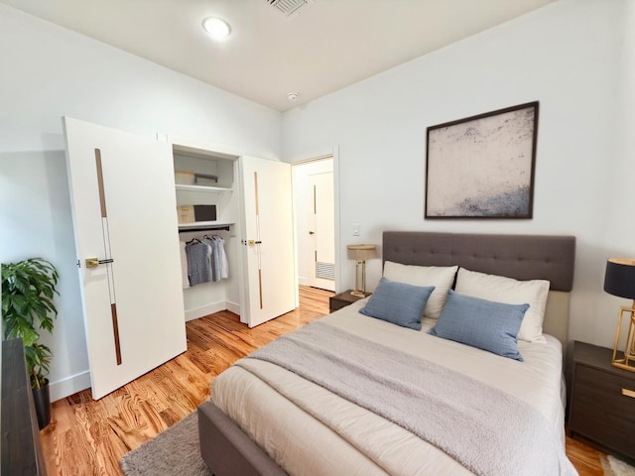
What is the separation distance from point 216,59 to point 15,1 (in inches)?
48.5

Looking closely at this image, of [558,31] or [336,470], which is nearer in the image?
[336,470]

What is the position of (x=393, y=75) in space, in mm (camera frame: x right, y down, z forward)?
(731, -1562, 2490)

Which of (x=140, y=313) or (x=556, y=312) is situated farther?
(x=140, y=313)

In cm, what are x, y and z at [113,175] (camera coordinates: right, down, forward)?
(-158, -49, 201)

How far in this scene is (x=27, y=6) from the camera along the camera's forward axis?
5.62 ft

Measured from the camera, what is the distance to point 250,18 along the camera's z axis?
1.81m

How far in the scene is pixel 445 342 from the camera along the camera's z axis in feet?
5.18

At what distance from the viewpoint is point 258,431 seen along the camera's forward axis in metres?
1.08

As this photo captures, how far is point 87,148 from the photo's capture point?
186 cm

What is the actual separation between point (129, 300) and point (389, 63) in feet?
10.2

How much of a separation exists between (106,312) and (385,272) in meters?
2.30

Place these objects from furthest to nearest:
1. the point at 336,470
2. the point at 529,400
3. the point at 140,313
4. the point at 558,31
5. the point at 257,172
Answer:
the point at 257,172, the point at 140,313, the point at 558,31, the point at 529,400, the point at 336,470

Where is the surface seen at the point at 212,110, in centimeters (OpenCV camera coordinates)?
(-114, -138, 280)

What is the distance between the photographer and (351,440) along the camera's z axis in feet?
2.92

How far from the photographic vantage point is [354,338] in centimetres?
161

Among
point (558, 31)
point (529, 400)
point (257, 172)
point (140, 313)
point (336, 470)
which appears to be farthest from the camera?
point (257, 172)

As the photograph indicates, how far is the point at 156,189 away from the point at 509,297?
2868mm

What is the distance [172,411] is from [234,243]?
80.7 inches

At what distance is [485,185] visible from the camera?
206 cm

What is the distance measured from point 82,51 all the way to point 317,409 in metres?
2.96

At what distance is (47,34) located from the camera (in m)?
1.86

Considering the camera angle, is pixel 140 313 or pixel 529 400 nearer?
pixel 529 400
